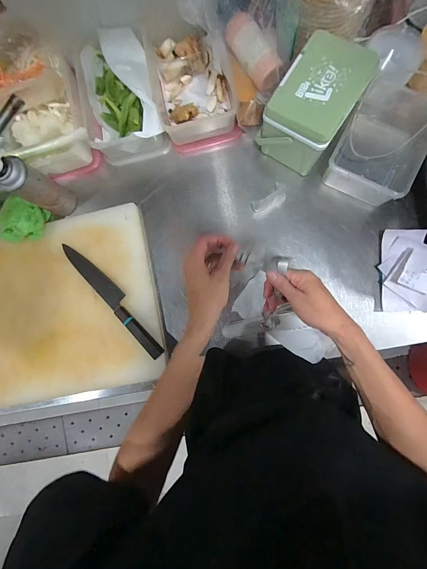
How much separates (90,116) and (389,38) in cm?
62.9

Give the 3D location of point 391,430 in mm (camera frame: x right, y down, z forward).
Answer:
(227, 186, 352)

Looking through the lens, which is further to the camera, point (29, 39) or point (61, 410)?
point (61, 410)

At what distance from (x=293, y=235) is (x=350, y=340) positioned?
0.993 ft

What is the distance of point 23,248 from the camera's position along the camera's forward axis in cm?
63.4

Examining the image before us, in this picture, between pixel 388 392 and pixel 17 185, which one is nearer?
pixel 388 392

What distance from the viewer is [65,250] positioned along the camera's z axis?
2.057 feet

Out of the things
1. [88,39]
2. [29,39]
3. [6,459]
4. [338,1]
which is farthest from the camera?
[6,459]

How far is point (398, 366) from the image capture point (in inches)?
50.11

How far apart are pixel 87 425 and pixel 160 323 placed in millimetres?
1195

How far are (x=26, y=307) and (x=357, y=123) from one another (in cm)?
85.3

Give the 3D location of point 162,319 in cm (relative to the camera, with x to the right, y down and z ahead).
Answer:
(-11.3, 7.9, 61.3)

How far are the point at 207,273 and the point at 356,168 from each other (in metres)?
0.45

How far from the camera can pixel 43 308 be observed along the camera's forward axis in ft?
2.04

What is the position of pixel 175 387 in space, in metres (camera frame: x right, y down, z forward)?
(-0.054, 0.149, 0.399)

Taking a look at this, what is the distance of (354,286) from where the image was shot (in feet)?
1.93

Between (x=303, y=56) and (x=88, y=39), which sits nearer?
(x=303, y=56)

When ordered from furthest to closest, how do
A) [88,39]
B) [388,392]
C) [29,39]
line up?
[88,39]
[29,39]
[388,392]

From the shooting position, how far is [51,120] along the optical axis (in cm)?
60.1

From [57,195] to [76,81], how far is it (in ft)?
0.82

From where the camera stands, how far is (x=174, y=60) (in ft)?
2.03

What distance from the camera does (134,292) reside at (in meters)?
0.62

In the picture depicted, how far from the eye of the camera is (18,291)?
2.096 feet
